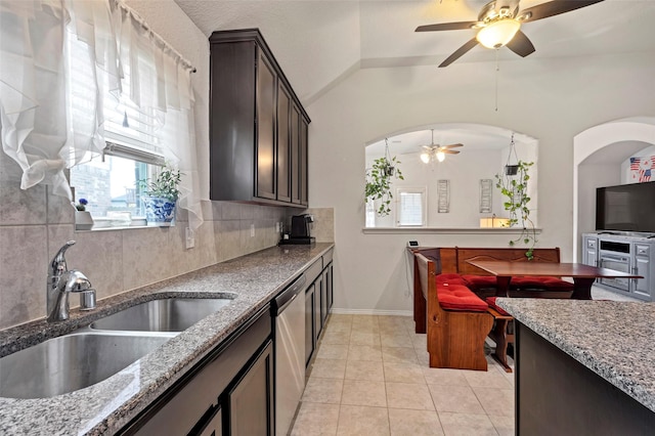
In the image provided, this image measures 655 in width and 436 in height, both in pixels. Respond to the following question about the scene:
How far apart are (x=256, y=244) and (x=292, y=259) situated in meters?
0.70

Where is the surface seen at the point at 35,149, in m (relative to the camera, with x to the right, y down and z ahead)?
(-0.87, -0.20, 0.91)

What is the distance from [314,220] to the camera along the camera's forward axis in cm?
392

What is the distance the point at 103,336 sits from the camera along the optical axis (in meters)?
0.95

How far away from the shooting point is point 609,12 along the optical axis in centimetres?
293

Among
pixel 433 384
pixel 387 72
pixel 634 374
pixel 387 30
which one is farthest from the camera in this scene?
pixel 387 72

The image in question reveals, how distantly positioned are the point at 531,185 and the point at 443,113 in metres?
1.45

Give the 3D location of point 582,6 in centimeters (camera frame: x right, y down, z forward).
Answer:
(169, -140, 202)

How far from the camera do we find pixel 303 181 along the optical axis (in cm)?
362

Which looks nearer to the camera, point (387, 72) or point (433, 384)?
point (433, 384)

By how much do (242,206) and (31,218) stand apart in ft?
5.39

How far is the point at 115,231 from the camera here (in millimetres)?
1285

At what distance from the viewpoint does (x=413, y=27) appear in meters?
3.05

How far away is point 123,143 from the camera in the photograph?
1.42 m

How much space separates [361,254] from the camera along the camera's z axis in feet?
12.8

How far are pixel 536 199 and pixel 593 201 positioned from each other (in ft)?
12.4

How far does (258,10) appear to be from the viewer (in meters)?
2.08

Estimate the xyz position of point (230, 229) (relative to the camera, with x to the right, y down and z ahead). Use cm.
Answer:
(-75, 9, 238)

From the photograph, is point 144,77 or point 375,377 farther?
point 375,377

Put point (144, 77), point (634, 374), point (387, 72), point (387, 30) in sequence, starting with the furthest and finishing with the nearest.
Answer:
point (387, 72) > point (387, 30) > point (144, 77) > point (634, 374)

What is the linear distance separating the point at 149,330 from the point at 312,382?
4.65ft

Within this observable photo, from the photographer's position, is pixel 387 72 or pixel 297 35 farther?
pixel 387 72

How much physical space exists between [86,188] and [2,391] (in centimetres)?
82
